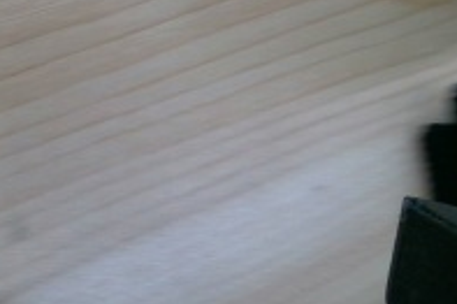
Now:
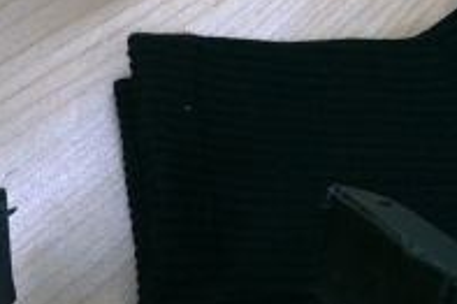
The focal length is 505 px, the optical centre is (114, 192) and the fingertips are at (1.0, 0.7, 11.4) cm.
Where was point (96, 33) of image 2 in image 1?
[402, 82]
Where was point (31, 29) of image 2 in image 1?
[340, 68]
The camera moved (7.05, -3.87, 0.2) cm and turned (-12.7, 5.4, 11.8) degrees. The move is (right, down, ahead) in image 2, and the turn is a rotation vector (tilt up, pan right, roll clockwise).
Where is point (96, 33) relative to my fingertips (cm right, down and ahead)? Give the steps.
Match in image 1: (402, 82)
Lens distortion: small
Corrected for the turn = (402, 82) rotated by (12.7, -5.4, -11.8) degrees = (323, -90)
Disparity in x = 323 - 96 = 227 px
Pixels from centre = 323 - 114 = 209 px
Depth = (focal length * move right - pixels from centre * move ahead) / disparity = (505 * 7.05 - 209 * 0.2) / 227 = (3560.25 - 41.8) / 227 = 3518.45 / 227 = 15.5 cm
Right of the camera = (x - centre x) * depth / focal length = (96 - 114) * 15.5 / 505 = -0.6 cm
Down from the camera = (y - centre y) * depth / focal length = (33 - 192) * 15.5 / 505 = -4.9 cm
From the fingertips = (right, down, depth) - fingertips = (-0.6, -4.9, 15.5) - (1.0, 0.7, 11.4) = (-1.6, -5.6, 4.1) cm
Between the fingers? no
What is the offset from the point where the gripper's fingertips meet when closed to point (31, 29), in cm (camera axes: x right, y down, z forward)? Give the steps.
Match in image 1: (340, 68)
Lens distortion: small
Corrected for the turn = (340, 68) rotated by (12.7, -5.4, -11.8) degrees = (260, -95)
Disparity in x = 260 - 31 = 229 px
Pixels from centre = 260 - 114 = 146 px
Depth = (focal length * move right - pixels from centre * move ahead) / disparity = (505 * 7.05 - 146 * 0.2) / 229 = (3560.25 - 29.2) / 229 = 3531.05 / 229 = 15.4 cm
Right of the camera = (x - centre x) * depth / focal length = (31 - 114) * 15.4 / 505 = -2.5 cm
Down from the camera = (y - centre y) * depth / focal length = (29 - 192) * 15.4 / 505 = -5.0 cm
From the fingertips = (right, down, depth) - fingertips = (-2.5, -5.0, 15.4) - (1.0, 0.7, 11.4) = (-3.5, -5.7, 4.0) cm
Between the fingers? no
